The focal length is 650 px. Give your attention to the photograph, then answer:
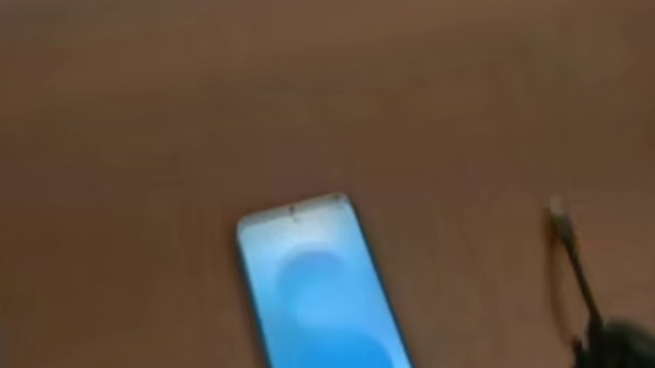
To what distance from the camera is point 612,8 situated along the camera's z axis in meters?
0.51

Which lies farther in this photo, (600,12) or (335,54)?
(600,12)

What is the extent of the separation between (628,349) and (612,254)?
346 mm

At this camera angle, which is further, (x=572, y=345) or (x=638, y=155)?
(x=638, y=155)

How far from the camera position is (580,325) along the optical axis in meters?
0.39

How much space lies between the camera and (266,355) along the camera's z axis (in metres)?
0.37

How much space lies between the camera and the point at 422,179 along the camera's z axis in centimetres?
42.9

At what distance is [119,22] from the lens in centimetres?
48.3

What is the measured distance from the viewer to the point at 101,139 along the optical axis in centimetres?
43.2

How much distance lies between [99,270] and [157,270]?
0.114ft

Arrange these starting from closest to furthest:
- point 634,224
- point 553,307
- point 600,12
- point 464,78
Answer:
1. point 553,307
2. point 634,224
3. point 464,78
4. point 600,12

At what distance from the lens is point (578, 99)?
46.7 cm

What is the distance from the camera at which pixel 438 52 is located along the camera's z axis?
48.3 cm

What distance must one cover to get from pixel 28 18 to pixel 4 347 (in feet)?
0.83

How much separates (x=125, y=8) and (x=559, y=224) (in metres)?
0.35

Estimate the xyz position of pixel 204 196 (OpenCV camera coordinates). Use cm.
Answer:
(-7.9, 0.8, 41.5)

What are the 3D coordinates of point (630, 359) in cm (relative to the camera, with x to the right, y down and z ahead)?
(4.0, 2.3, 8.9)

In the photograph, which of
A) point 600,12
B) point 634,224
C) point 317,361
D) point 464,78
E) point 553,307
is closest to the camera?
point 317,361

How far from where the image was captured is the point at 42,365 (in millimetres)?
359

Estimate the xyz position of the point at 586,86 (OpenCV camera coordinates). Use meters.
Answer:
(0.189, -0.072, 0.473)

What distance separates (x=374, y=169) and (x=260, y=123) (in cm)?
8.5

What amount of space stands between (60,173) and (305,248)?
6.74 inches

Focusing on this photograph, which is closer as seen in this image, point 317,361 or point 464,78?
point 317,361
